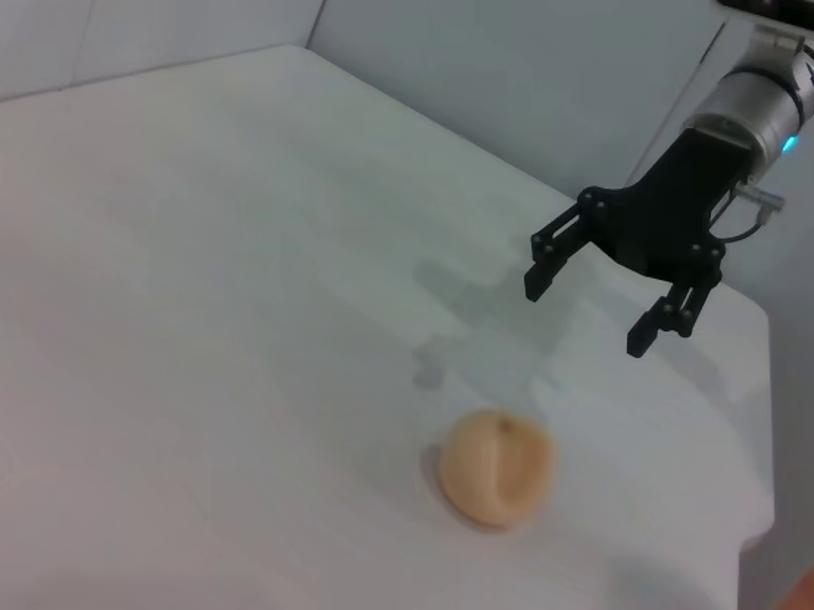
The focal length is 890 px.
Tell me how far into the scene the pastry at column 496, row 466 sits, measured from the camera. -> approx. 453 millimeters
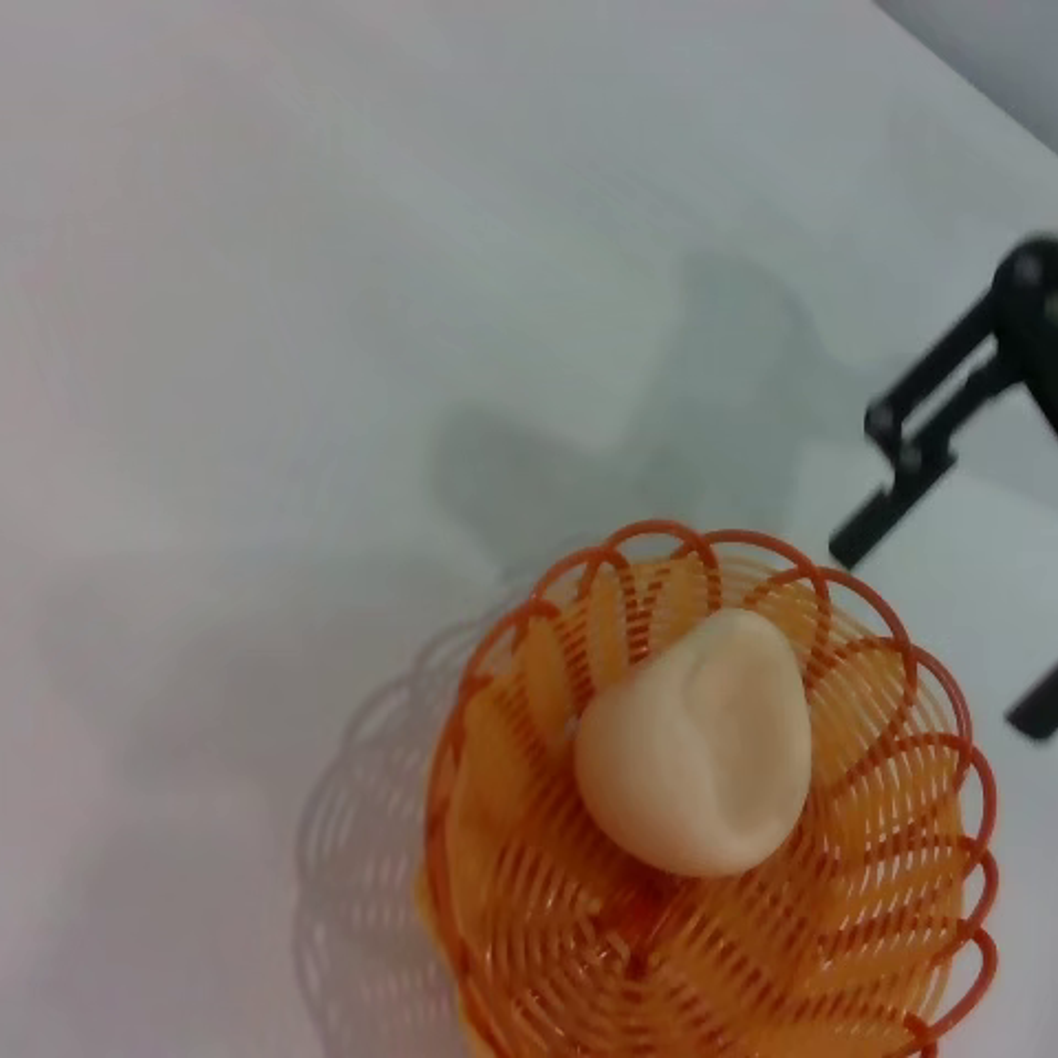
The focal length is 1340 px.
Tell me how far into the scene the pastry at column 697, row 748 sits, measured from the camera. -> approx. 316 millimeters
